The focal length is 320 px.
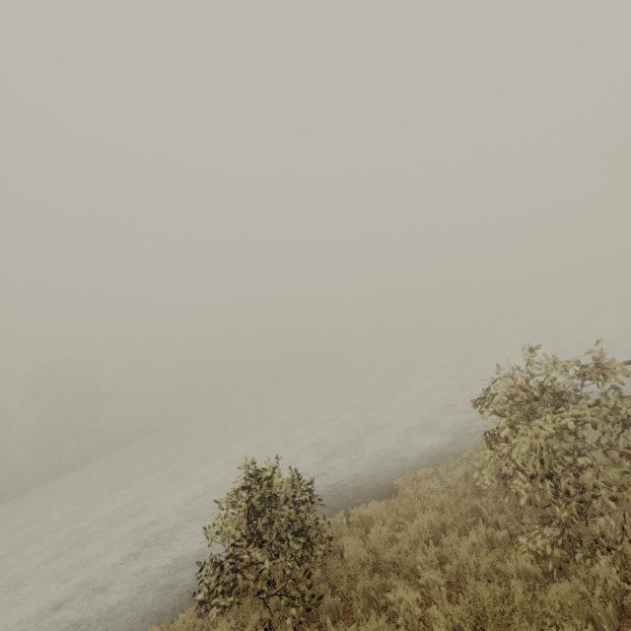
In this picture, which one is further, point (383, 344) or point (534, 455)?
point (383, 344)

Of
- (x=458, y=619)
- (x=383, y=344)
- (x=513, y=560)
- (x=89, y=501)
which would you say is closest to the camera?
(x=458, y=619)

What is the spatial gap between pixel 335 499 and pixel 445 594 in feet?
15.8

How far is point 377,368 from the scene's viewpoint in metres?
34.1

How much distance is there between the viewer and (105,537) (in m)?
13.0

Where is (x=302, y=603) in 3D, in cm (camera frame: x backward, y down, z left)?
(-543, 496, 23)

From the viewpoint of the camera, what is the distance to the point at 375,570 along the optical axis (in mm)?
6012

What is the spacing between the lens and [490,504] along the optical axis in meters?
6.06

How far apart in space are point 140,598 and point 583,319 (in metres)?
28.0

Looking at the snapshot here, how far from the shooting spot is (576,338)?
17625 millimetres

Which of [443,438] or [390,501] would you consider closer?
[390,501]

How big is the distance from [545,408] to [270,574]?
5.75 meters

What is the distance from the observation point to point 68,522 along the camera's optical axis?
55.7 ft

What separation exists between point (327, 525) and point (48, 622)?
334 inches

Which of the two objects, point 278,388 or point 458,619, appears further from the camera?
point 278,388

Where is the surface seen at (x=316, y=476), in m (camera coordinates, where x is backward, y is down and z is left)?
(-11.28, 5.76, -0.05)

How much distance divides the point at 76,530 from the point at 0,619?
20.6 ft

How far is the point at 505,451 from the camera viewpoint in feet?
16.6

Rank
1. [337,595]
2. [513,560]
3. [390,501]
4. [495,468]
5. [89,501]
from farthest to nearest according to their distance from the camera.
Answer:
[89,501], [390,501], [495,468], [337,595], [513,560]
